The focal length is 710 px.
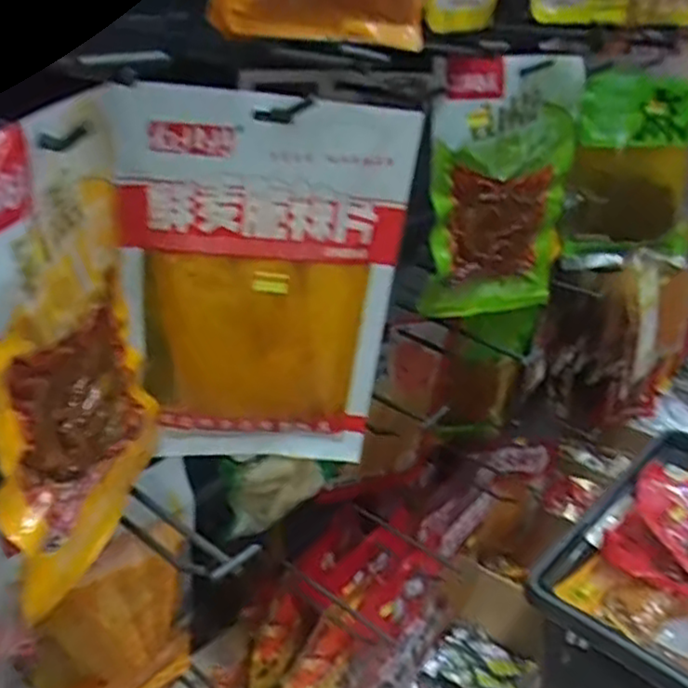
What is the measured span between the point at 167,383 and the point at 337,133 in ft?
0.655

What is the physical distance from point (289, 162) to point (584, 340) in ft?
2.930

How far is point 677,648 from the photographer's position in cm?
78.0

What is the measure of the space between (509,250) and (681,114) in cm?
36.9

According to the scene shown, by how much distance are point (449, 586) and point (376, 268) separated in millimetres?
918

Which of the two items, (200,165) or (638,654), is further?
(638,654)

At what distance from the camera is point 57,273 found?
1.133ft

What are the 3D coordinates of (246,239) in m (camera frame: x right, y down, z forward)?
(-0.061, -0.065, 0.444)

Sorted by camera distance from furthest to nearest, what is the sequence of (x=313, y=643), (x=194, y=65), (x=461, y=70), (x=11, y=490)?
(x=313, y=643), (x=194, y=65), (x=461, y=70), (x=11, y=490)

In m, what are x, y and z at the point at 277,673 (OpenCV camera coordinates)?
(-0.080, 0.398, 0.855)

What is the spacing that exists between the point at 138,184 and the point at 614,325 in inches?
35.67

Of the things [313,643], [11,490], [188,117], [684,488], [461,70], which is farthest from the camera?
[684,488]

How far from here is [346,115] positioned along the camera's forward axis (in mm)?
425

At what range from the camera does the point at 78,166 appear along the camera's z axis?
1.188 ft

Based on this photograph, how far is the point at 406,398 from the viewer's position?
90.7 centimetres

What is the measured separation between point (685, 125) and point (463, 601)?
83.4cm

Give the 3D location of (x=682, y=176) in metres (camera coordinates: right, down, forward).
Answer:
(0.420, -0.208, 0.878)

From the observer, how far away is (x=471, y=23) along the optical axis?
566 millimetres

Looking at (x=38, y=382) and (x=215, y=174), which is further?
(x=215, y=174)

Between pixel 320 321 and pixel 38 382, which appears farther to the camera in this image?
pixel 320 321

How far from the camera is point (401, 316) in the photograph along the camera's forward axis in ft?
2.666

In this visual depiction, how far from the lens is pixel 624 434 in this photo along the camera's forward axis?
5.828ft

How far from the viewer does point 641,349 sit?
1.198 meters
